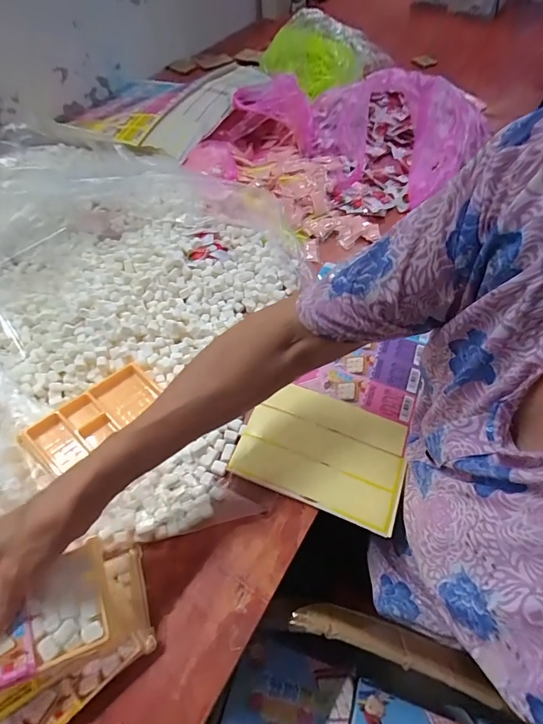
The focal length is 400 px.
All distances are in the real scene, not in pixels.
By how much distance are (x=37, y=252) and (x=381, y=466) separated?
1.962 ft

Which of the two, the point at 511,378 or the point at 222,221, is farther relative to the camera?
the point at 222,221

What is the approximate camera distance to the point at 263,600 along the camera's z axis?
1.173ft

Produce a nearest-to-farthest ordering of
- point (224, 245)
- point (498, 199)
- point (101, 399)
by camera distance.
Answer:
point (498, 199) → point (101, 399) → point (224, 245)

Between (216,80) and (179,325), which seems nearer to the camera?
(179,325)

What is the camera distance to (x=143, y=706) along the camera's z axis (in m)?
0.319

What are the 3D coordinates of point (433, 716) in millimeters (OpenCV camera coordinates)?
(193, 422, 473)

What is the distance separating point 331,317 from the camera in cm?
30.2

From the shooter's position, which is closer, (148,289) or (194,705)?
(194,705)

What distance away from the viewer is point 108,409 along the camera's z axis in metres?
0.430

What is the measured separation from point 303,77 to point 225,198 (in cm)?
48.2

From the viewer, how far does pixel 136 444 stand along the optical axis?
0.982 ft

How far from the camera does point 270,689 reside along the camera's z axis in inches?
19.38

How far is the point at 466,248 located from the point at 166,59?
187.8cm

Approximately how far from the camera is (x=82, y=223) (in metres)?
0.667

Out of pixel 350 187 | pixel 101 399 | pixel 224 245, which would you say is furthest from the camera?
pixel 350 187

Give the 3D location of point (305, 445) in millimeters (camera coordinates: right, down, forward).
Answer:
(37, 90, 426)

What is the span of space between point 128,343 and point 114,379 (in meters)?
0.062

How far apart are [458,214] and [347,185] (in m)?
0.507

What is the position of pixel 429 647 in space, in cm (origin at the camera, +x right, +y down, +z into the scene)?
(15.6, 28.1, 39.1)

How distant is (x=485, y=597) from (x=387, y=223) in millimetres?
572

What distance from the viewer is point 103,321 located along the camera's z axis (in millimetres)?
491

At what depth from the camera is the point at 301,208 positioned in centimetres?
66.9
